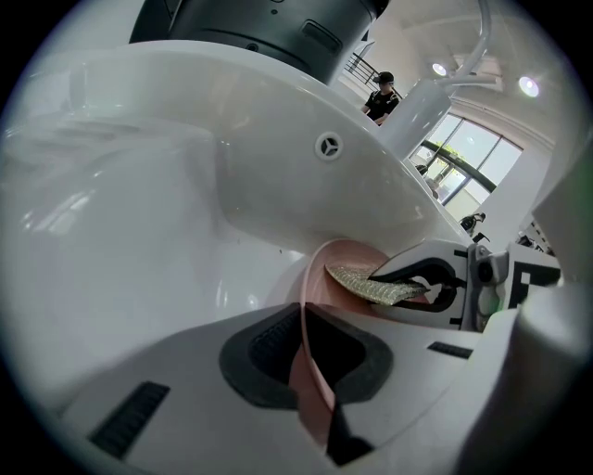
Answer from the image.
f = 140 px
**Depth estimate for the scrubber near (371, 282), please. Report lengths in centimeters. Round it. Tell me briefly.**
Approximately 14 centimetres.

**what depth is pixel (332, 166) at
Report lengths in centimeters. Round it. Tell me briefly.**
I'd say 13 centimetres.

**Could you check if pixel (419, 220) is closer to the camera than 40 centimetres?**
yes

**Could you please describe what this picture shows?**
A fisheye view over a white sink shows one gripper holding a pink dish while another gripper presses a silvery, textured scrubbing pad against it, with people and windows in the background.

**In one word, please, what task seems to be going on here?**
Dishwashing

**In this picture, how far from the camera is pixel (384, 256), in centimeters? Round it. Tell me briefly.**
Maybe 23 centimetres.

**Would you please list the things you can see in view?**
I can see a white sink, a pink dish, a silvery scrubbing pad, two grippers with black fingertips, a large dark object, windows, ceiling lights and people in the background.

